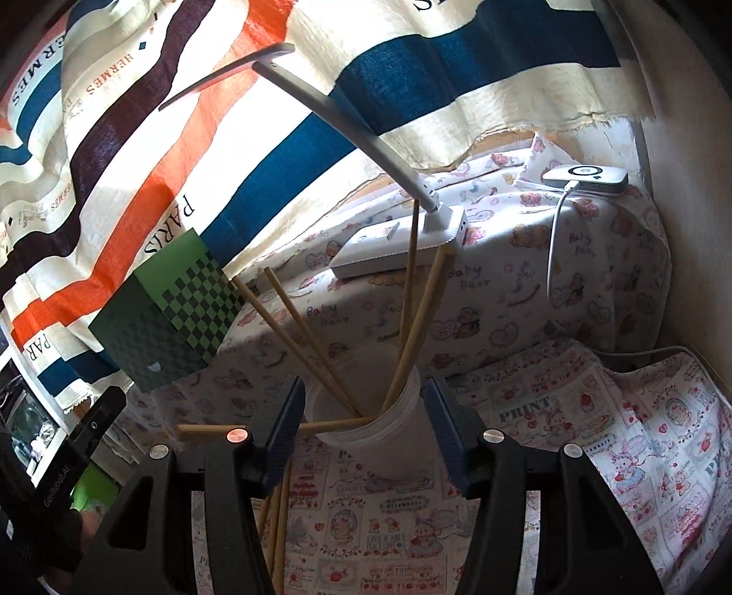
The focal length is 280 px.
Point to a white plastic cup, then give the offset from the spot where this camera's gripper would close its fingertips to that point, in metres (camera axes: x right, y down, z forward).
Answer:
(384, 430), offset (0.012, 0.047, 0.052)

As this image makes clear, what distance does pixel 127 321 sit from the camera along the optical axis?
0.234m

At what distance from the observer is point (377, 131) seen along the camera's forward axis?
0.667ft

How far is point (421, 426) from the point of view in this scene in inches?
8.57

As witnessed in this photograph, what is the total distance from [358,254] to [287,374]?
0.511ft

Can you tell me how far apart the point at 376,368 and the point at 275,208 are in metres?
0.226

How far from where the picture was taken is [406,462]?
0.218 metres

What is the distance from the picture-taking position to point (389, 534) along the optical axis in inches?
7.23

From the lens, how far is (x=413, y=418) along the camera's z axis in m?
0.205

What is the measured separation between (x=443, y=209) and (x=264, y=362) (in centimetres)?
24.2

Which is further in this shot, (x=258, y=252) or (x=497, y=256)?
(x=258, y=252)

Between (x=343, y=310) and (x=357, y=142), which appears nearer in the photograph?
(x=357, y=142)

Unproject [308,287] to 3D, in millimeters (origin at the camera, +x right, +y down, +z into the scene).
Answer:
(-65, -23, 308)

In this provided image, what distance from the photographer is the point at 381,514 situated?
0.671ft

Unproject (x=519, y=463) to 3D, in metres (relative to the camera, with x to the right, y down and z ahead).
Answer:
(0.043, 0.043, 0.061)

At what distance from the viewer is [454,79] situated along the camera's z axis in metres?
0.181

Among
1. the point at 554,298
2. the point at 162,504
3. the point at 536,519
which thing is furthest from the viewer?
the point at 554,298

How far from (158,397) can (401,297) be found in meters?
0.399
